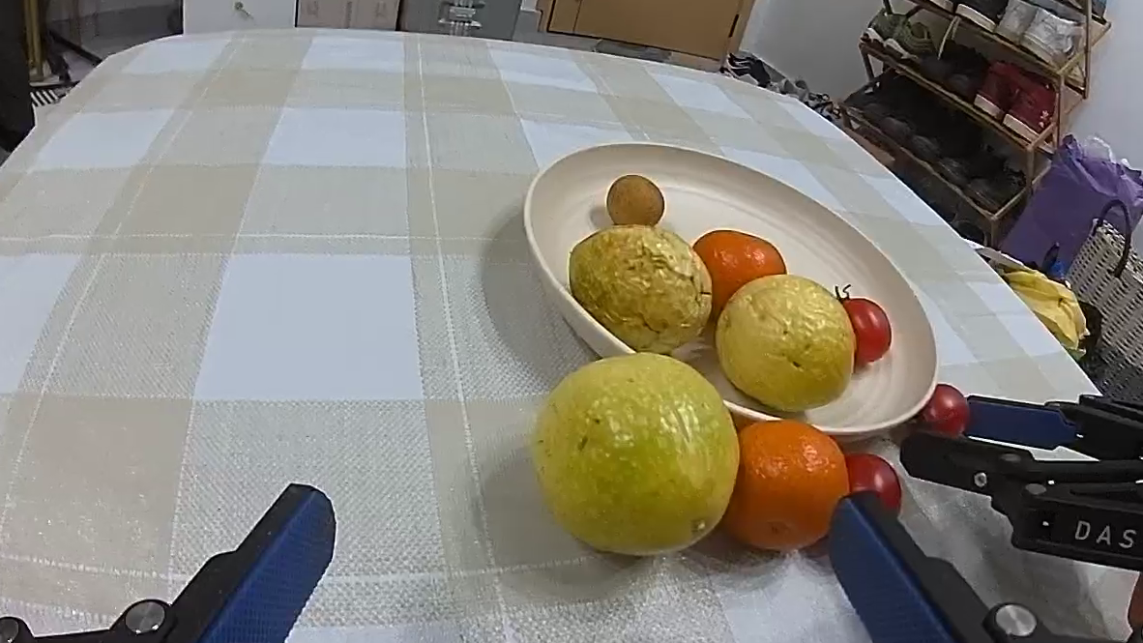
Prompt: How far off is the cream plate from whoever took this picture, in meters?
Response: about 0.389 m

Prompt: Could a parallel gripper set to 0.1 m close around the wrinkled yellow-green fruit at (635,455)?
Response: yes

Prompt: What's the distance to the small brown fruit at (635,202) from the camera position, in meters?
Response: about 0.323 m

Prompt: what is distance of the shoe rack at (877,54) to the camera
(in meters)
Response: about 2.021 m

